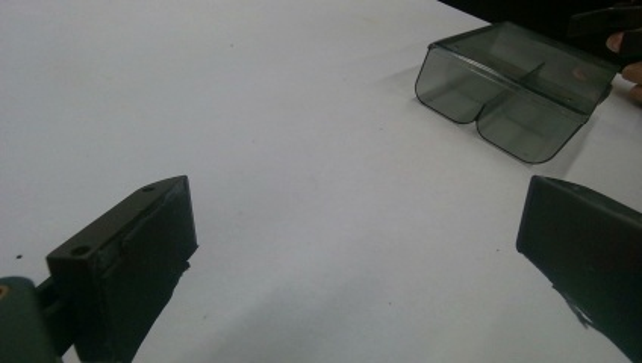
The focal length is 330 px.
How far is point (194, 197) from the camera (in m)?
0.166
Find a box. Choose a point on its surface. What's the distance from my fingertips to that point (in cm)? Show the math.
Where the fingertips would meet: pixel (350, 187), depth ≈ 11.2 cm
Box: pixel (517, 85), depth ≈ 23.3 cm
Forward = object depth − fingertip depth = 23.3 − 11.2 = 12.1 cm
Right of the fingertips ≈ 13.0 cm
Down from the fingertips ≈ -7.1 cm
Straight-line distance = √(forward² + right² + down²) = √(12.1² + 13.0² + (-7.1)²) = 19.1 cm
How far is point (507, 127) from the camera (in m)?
0.249
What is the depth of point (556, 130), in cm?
22.8
